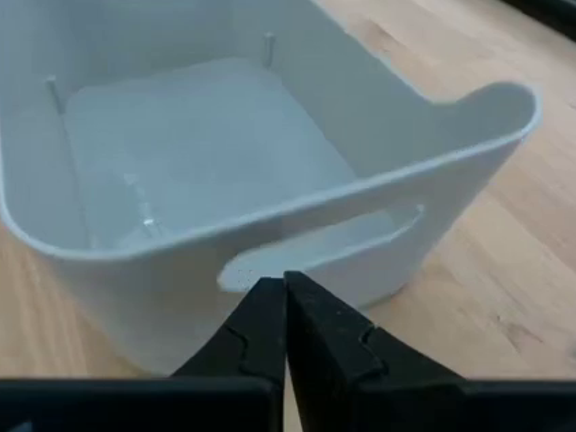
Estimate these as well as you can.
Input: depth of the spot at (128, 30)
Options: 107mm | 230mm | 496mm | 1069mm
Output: 230mm
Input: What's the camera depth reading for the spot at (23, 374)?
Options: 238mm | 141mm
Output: 141mm
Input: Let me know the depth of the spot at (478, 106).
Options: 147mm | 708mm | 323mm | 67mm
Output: 147mm
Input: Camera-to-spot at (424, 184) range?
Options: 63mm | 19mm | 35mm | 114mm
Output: 114mm
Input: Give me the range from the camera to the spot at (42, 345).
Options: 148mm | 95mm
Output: 148mm
